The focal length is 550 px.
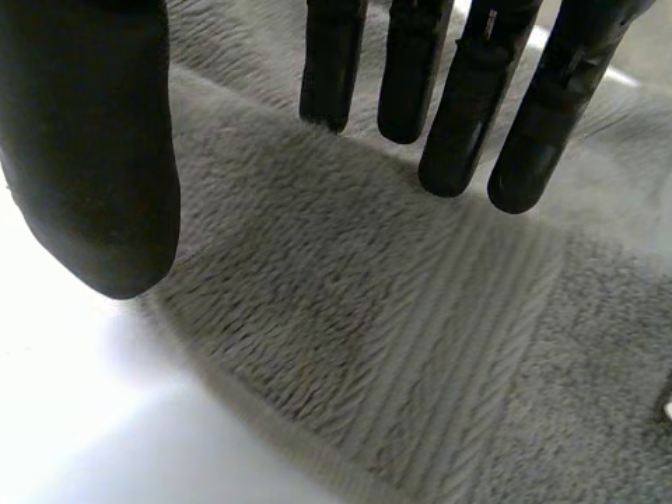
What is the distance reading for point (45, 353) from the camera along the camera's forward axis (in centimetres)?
12.2

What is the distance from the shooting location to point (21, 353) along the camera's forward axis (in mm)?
120

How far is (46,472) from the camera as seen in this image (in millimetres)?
108

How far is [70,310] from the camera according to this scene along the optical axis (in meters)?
0.13

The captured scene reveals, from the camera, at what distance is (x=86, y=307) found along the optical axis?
131 mm

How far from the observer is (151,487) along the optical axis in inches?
4.40

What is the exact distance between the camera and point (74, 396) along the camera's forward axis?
118mm

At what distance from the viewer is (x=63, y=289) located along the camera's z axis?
132mm

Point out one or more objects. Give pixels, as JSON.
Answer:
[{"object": "ribbed woven band", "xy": [451, 377]}]
